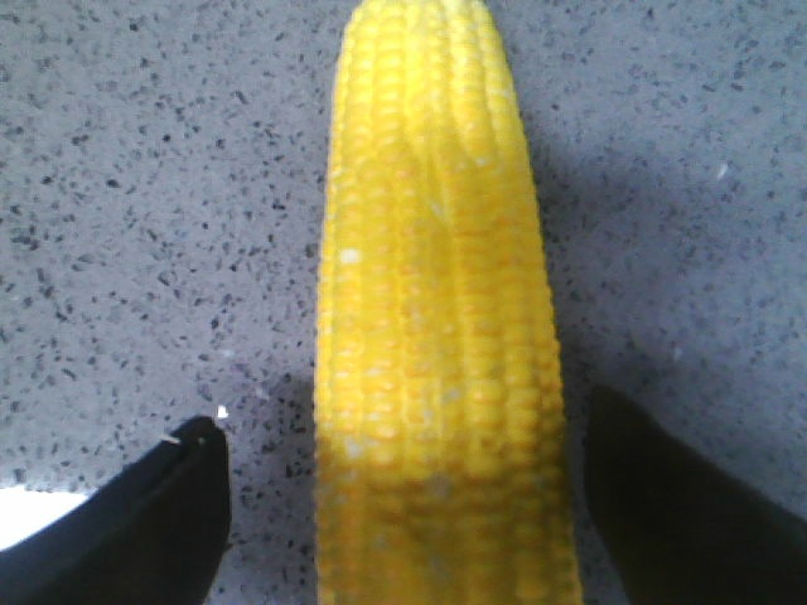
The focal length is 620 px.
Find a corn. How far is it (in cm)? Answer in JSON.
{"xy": [444, 507], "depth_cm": 10.4}
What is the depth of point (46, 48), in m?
0.158
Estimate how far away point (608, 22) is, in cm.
17.3
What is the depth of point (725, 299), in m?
0.163
